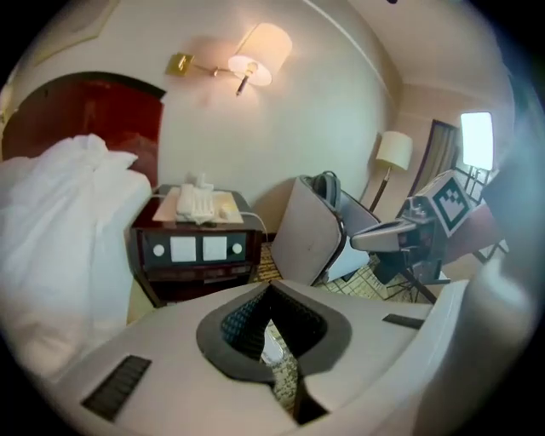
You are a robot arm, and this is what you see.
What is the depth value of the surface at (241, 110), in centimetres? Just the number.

62.8

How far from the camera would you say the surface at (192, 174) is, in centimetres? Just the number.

70.4

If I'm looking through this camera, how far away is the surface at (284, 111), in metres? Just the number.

0.722

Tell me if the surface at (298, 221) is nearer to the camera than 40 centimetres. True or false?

false

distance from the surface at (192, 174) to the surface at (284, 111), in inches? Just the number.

28.6

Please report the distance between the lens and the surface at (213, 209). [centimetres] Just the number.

50.4

